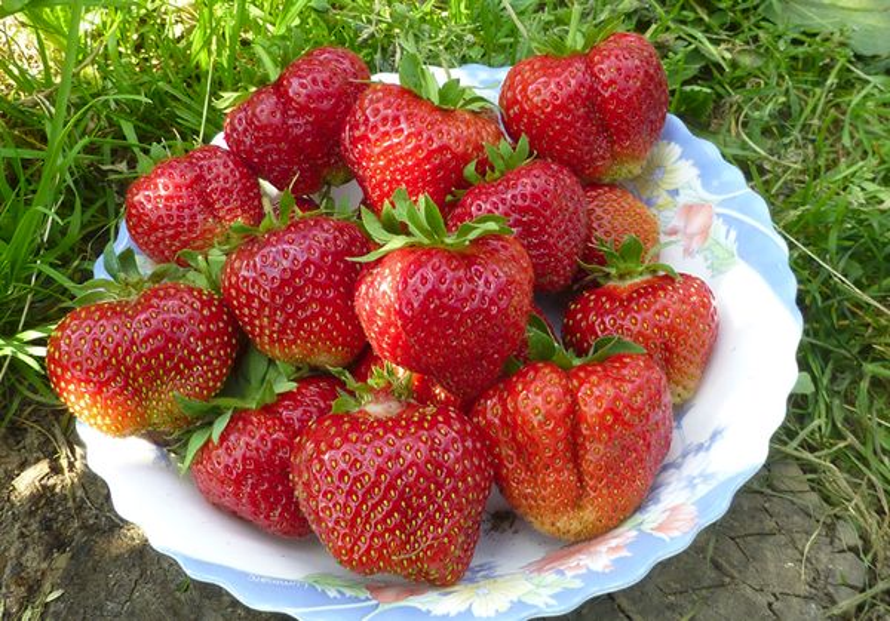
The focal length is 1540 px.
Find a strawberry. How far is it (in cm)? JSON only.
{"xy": [577, 436], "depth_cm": 44.3}
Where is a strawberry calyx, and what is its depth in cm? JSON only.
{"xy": [422, 227], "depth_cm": 44.1}
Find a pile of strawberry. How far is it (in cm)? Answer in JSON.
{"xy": [402, 311], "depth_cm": 43.8}
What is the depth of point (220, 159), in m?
0.517
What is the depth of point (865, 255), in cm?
59.5
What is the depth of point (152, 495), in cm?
47.3
